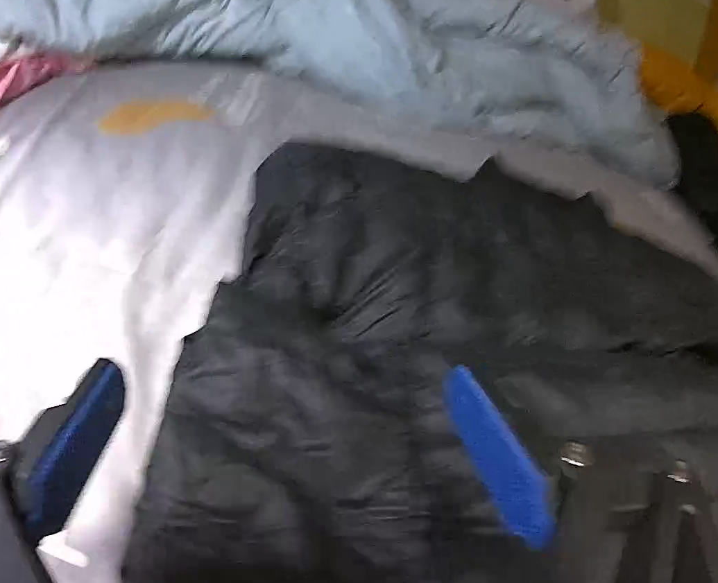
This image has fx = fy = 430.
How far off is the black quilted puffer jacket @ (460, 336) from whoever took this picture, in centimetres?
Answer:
21.7
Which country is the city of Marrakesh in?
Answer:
Marrakesh is in Morocco.
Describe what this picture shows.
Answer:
A gripper with blue-padded fingers is over a black padded item spread on a pale sheet, with a rumpled light-blue cover behind it.
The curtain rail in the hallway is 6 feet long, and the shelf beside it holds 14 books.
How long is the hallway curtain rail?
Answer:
The hallway curtain rail is 6 feet long.
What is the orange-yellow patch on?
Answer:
On the pale sheet
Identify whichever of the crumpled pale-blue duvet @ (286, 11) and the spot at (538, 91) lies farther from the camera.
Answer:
spot at (538, 91)
